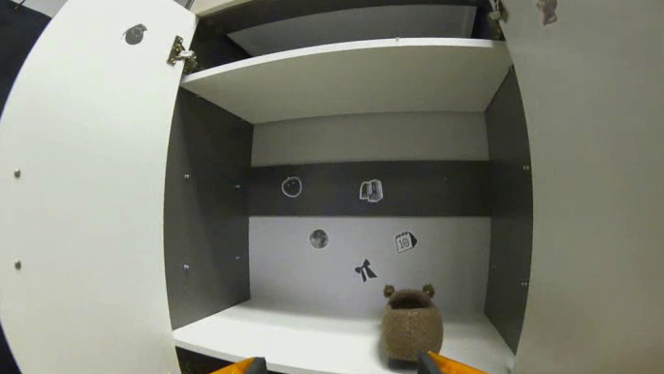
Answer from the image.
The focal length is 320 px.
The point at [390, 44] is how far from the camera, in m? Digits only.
0.373

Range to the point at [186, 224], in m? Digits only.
0.457

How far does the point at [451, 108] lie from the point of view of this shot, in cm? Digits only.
55.9

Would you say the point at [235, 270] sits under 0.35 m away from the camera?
No.

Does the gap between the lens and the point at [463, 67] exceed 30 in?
No.

